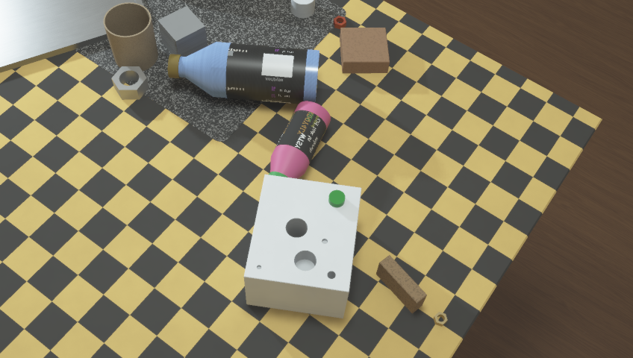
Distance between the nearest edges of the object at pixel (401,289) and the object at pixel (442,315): 2 cm
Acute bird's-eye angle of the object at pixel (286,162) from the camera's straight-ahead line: 18 deg
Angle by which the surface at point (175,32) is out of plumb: 89 deg
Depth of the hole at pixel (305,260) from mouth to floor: 2 cm
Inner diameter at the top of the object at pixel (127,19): 6 cm
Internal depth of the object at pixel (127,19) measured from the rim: 6 cm
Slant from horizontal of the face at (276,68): 26 deg
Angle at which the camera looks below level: 59 deg
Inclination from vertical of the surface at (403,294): 1 deg
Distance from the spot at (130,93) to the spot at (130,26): 10 cm
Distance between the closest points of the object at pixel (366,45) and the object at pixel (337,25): 2 cm
